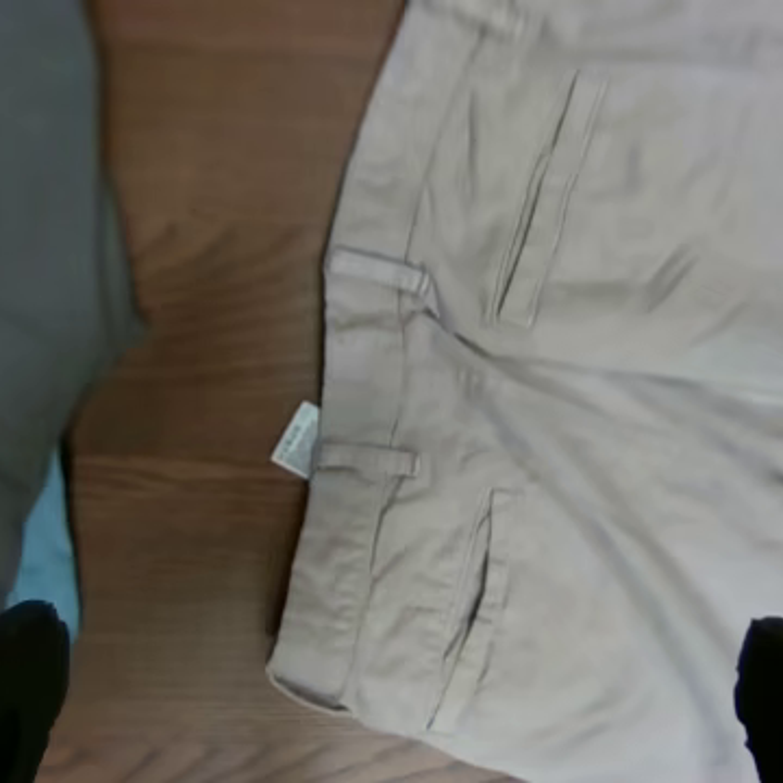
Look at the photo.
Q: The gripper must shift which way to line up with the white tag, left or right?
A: left
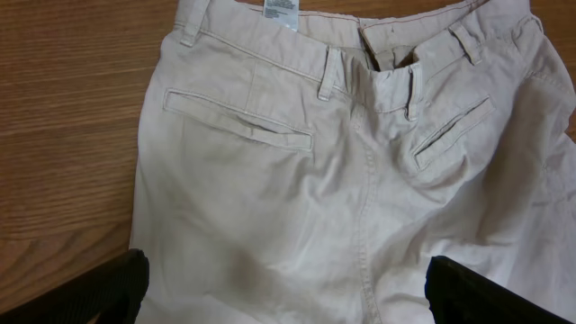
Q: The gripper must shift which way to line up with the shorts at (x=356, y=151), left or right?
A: right
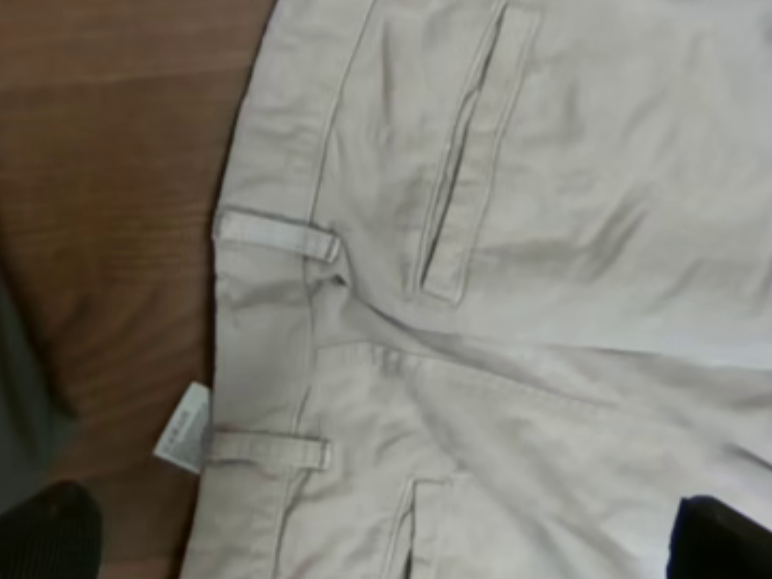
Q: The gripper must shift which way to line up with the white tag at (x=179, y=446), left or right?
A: left
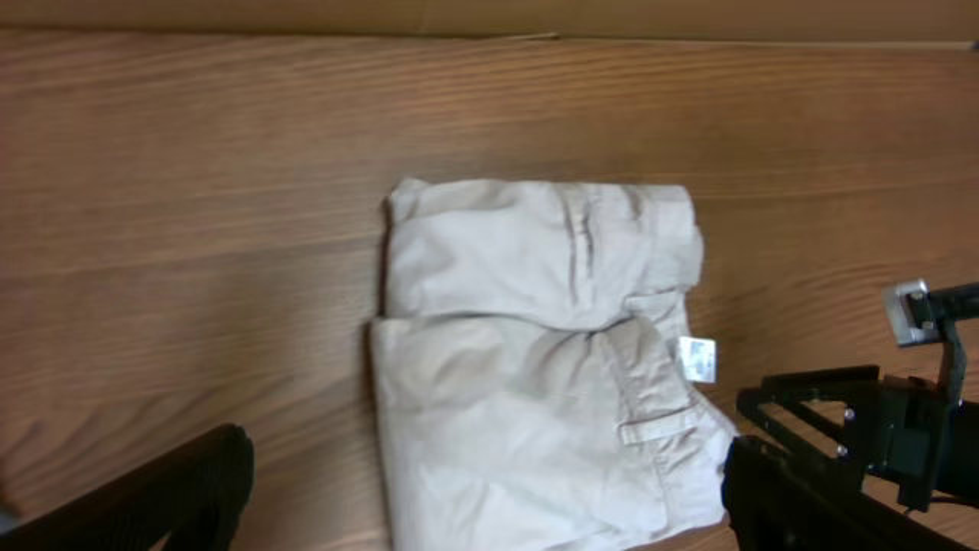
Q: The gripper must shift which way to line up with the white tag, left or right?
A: right
